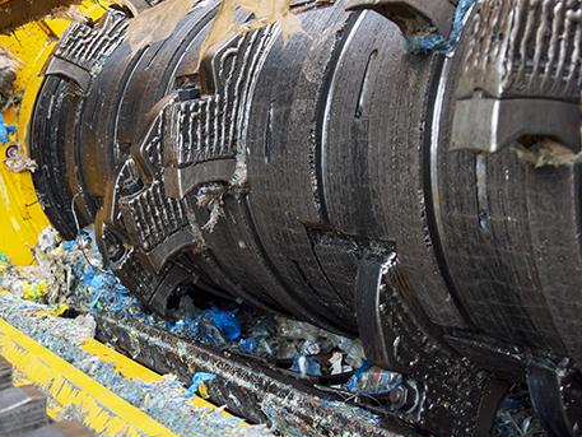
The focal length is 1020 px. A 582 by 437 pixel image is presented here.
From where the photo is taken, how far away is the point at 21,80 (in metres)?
3.19

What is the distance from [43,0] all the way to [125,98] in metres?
0.34

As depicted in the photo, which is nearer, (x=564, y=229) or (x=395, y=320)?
(x=564, y=229)

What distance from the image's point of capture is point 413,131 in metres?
1.34

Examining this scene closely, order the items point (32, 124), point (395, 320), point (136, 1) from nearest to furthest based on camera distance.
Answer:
point (395, 320)
point (136, 1)
point (32, 124)

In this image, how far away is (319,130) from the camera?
1596mm

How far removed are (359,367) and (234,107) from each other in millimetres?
586

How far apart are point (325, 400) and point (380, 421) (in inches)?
6.3

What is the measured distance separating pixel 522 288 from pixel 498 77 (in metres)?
0.32

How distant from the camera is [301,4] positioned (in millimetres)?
1783

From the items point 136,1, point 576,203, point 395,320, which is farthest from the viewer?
point 136,1

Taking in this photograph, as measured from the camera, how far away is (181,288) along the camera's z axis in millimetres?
2498

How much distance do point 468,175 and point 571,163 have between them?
172 mm

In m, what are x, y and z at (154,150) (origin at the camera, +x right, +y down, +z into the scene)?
(-0.25, -0.12, 1.87)

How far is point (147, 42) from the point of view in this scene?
7.82 feet

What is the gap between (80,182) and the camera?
2843 mm

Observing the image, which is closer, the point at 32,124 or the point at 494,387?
the point at 494,387

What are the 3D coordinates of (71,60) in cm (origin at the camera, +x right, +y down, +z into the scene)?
(-56, -41, 260)

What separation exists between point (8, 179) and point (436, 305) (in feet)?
7.17

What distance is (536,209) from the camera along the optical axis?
3.81 feet

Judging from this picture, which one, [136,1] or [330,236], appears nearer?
[330,236]

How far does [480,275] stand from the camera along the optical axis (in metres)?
1.29

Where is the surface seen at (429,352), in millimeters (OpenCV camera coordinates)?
(201, 196, 1509)
